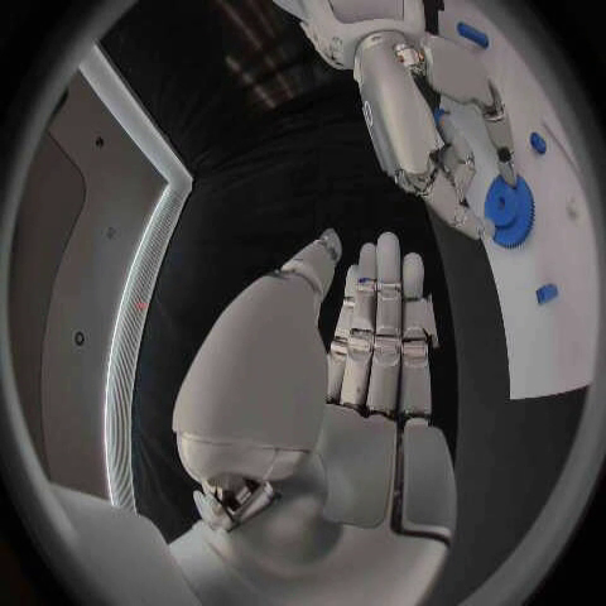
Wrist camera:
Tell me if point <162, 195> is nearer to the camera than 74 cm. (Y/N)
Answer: N.
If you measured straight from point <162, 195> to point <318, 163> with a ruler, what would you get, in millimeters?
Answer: ~1476 mm.
